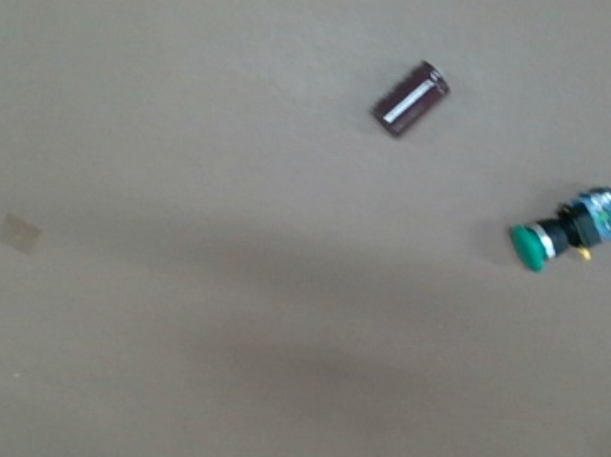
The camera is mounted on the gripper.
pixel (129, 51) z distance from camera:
50.1 centimeters
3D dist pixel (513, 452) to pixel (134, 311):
32.7 centimeters
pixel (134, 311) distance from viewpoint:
52.3 centimeters
